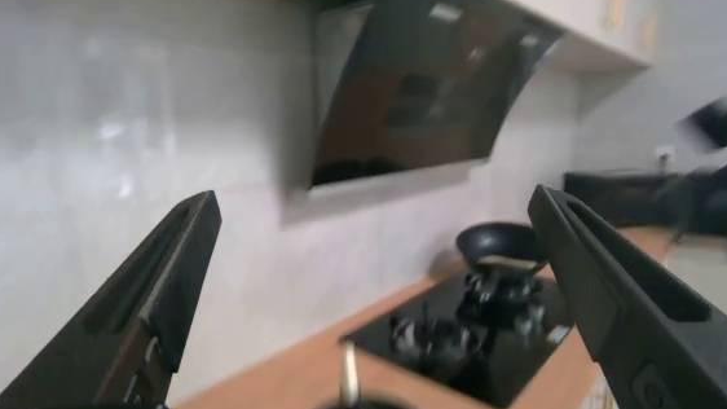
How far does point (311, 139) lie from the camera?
94.9 cm

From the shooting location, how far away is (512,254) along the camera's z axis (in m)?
1.389

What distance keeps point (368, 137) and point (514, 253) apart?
29.72 inches

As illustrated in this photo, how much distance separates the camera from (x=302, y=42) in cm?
90.6

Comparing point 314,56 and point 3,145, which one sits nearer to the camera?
point 3,145

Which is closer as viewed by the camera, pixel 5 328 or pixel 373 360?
pixel 5 328

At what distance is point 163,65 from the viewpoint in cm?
68.7

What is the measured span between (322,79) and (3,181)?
61.2cm

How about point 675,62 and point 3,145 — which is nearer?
point 3,145

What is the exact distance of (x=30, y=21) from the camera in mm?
546

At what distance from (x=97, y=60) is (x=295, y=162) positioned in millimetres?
421

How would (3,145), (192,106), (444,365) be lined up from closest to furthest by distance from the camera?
(3,145) → (192,106) → (444,365)

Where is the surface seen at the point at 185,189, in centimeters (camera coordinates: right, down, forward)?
(-31.3, -2.6, 72.1)

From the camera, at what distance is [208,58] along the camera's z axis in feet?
2.452

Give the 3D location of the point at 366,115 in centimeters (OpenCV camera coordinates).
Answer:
(0.5, -17.6, 84.7)

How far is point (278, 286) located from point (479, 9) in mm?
688

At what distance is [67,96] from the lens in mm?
587

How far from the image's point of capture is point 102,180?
0.632 m

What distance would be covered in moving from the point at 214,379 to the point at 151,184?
0.415 metres

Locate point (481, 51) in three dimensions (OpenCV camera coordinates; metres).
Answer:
(0.250, -0.325, 0.913)

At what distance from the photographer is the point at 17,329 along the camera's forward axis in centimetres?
56.3

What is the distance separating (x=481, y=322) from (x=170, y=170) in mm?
829

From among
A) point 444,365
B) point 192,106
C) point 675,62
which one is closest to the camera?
point 192,106
